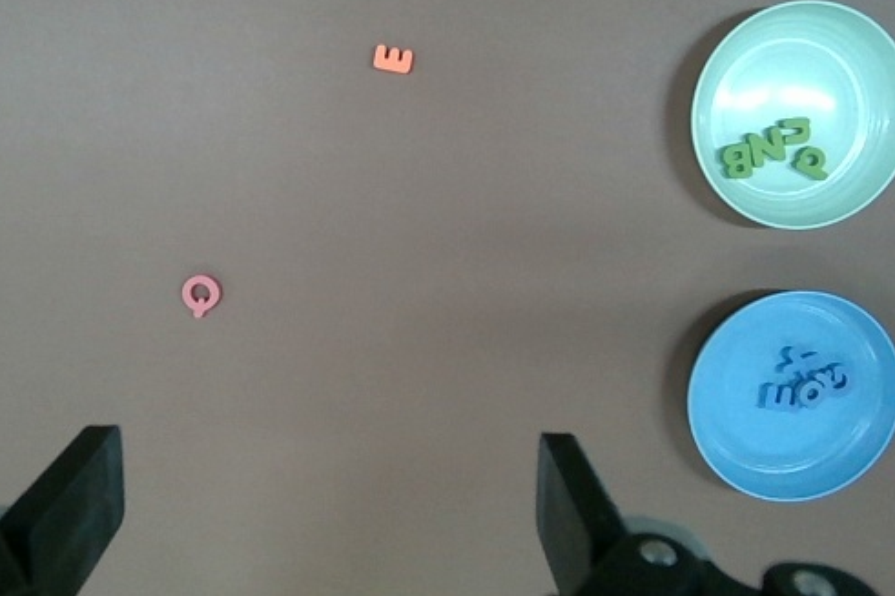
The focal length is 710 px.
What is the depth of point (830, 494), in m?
0.668
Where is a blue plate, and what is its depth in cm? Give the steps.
Position in the image: (797, 394)
Endpoints: (795, 292), (795, 500)
Apparent span = 500 - 292 = 208 px
Actual span ≈ 19.8 cm
Depth = focal length × actual span / apparent span = 710 × 19.8 / 208 = 67.6 cm
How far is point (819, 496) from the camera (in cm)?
64.7
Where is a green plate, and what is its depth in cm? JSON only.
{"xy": [804, 117], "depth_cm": 62.4}
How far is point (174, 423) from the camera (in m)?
0.647
